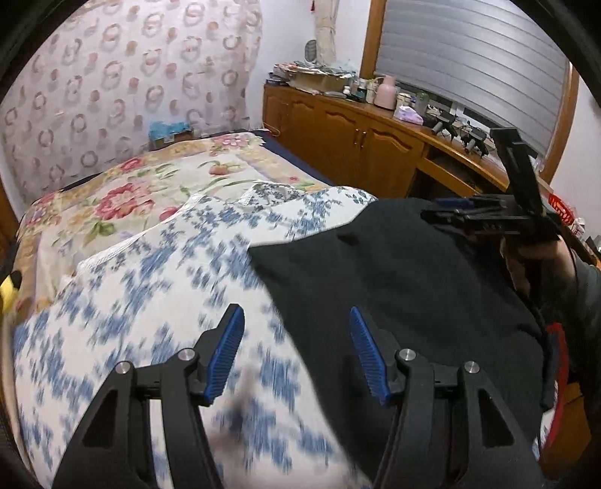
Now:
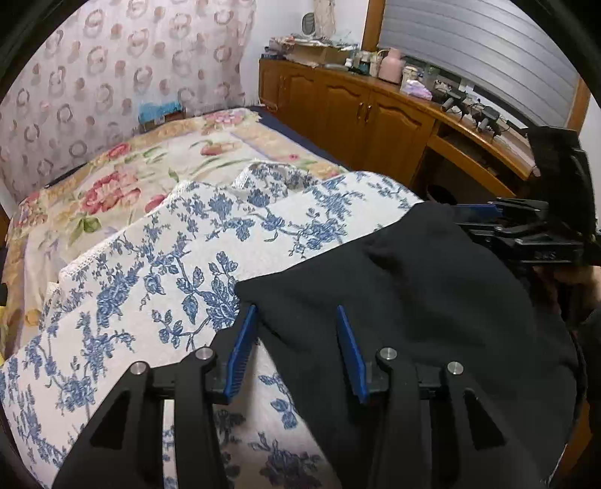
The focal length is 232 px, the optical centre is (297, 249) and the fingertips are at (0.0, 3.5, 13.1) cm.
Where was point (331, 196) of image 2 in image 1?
[316, 203]
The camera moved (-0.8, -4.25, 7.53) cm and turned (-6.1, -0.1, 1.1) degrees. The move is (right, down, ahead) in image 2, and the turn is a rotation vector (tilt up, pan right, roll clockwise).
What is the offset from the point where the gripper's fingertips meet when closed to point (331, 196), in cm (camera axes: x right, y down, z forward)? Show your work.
In image 1: (316, 203)
Lens distortion: small
Without the rotation = (316, 203) rotated by (6.1, 0.1, -1.1) degrees = (316, 176)
Shift in y = 176 - 196 = -20 px
Pixels from centre = 176 - 249 = -73 px
Depth = (focal length * move down - pixels from centre * move ahead) / shift = (232 * (-4.25) - (-73) * 7.53) / (-20) = (-986 - (-549.69)) / (-20) = -436.31 / (-20) = 21.8 cm
Right of the camera: about 3.3 cm
Down from the camera: about -5.1 cm
Offset = (right, down, depth) - fingertips = (3.3, -5.1, 21.8) - (0.0, 3.5, 13.1) = (3.3, -8.6, 8.7) cm
Between the fingers? no
